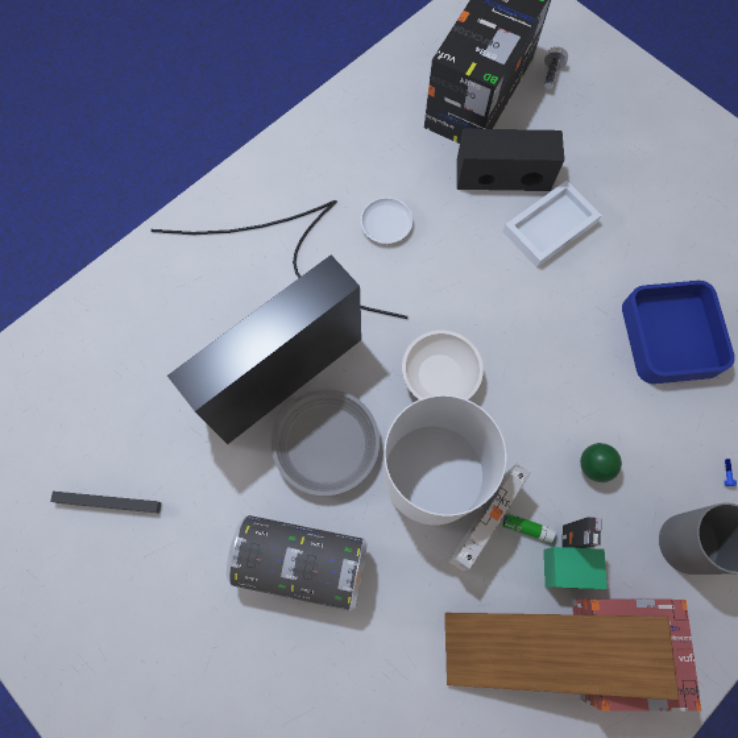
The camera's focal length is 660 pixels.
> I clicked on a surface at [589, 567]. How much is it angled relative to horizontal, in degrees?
0
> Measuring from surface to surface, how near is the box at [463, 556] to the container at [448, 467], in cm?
0.7
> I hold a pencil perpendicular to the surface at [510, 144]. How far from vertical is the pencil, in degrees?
0
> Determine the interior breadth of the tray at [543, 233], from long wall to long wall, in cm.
4.5
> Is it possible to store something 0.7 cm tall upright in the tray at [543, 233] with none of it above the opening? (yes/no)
Yes
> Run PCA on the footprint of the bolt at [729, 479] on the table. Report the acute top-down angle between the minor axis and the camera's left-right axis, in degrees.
3
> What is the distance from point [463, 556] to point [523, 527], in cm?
8.9
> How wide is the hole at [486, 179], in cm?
2.0
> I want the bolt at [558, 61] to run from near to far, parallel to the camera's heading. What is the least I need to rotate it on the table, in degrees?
17
